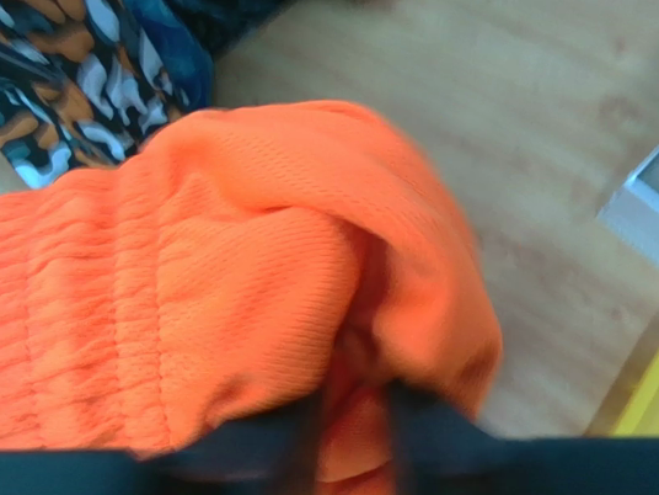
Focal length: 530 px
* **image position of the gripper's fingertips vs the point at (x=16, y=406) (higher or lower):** higher
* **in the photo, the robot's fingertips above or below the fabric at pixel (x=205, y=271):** below
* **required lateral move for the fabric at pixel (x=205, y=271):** left
